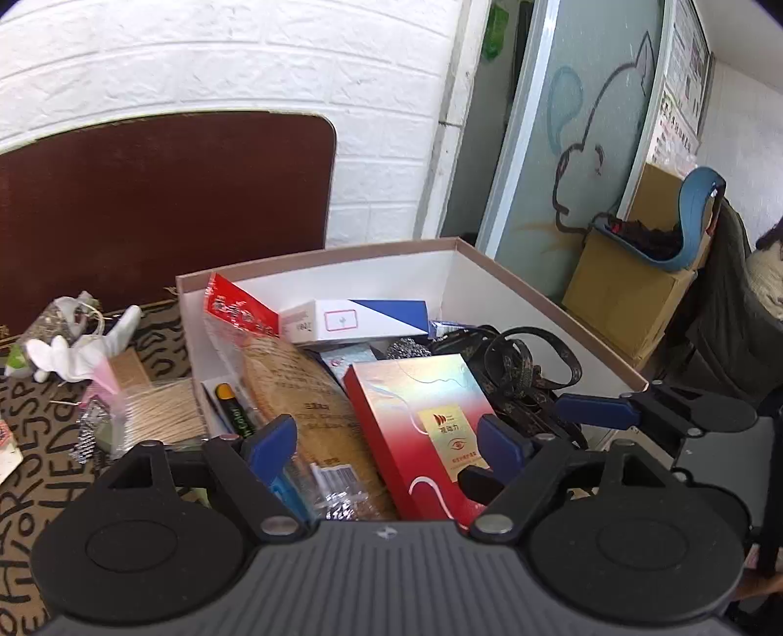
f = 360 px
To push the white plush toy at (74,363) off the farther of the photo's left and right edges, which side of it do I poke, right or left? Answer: Left
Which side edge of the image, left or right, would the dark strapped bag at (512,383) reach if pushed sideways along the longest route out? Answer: Left
